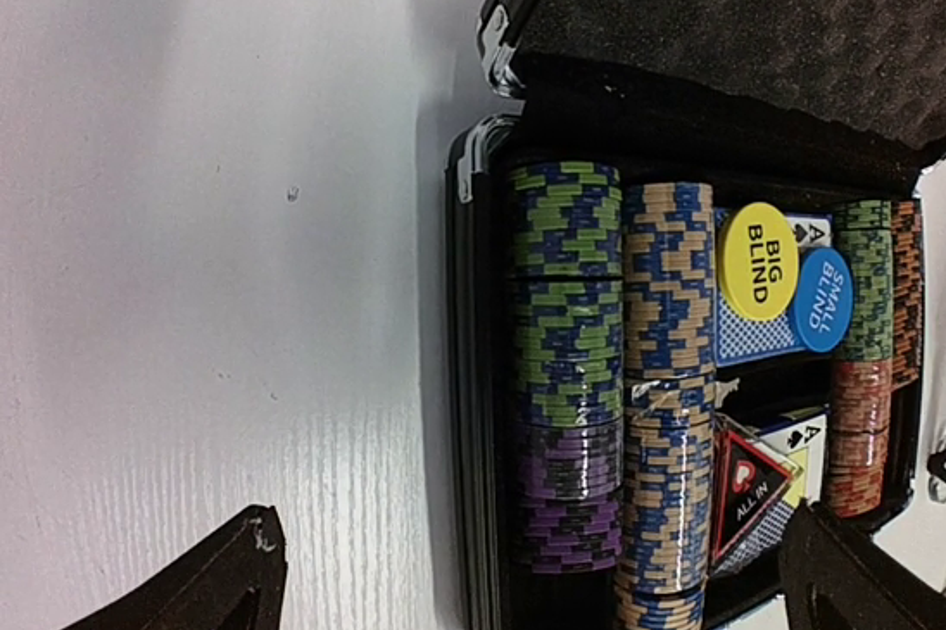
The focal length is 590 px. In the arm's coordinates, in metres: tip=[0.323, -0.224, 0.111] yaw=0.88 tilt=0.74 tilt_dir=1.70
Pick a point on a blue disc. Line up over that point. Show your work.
Blue disc: at (819, 311)
Where the gripper would land: (363, 424)
Gap right in the image ≈ 0.196 m
Gap up in the image ≈ 0.035 m
Image right, in the arm's axes = (cos(yaw), sin(yaw)) = (cos(0.88), sin(0.88)) = (0.637, 0.771)
Image up, in the arm's axes = (-sin(yaw), cos(yaw)) = (-0.771, 0.637)
Move = gap right · image right + gap up · image up = 0.196 · (0.637, 0.771) + 0.035 · (-0.771, 0.637) = (0.098, 0.173) m
New position = tip + move = (0.323, -0.224) + (0.098, 0.173) = (0.421, -0.051) m
Length of the move = √(0.098² + 0.173²) = 0.199 m
Lined up before moving (within 0.02 m)? 0.199 ≥ 0.02, so no
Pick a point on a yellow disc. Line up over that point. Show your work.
Yellow disc: at (756, 259)
Where the gripper would land: (363, 424)
Gap right in the image ≈ 0.150 m
Gap up in the image ≈ 0.058 m
Image right, in the arm's axes = (cos(yaw), sin(yaw)) = (cos(0.88), sin(0.88)) = (0.637, 0.771)
Image up, in the arm's axes = (-sin(yaw), cos(yaw)) = (-0.771, 0.637)
Move = gap right · image right + gap up · image up = 0.150 · (0.637, 0.771) + 0.058 · (-0.771, 0.637) = (0.051, 0.153) m
New position = tip + move = (0.323, -0.224) + (0.051, 0.153) = (0.374, -0.071) m
Length of the move = √(0.051² + 0.153²) = 0.161 m
Lined up before moving (within 0.02 m)? 0.161 ≥ 0.02, so no
